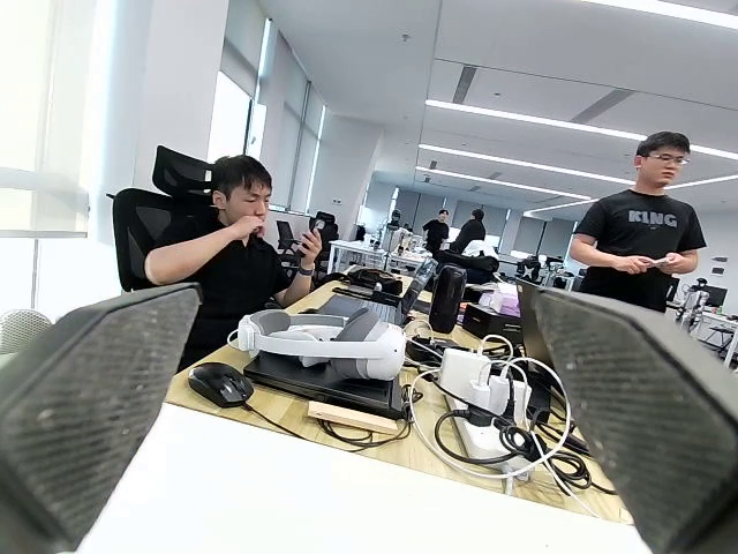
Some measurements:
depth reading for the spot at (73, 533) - 49 mm
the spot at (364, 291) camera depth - 1542 mm
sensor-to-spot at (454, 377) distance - 597 mm
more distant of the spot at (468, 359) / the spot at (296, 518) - the spot at (468, 359)
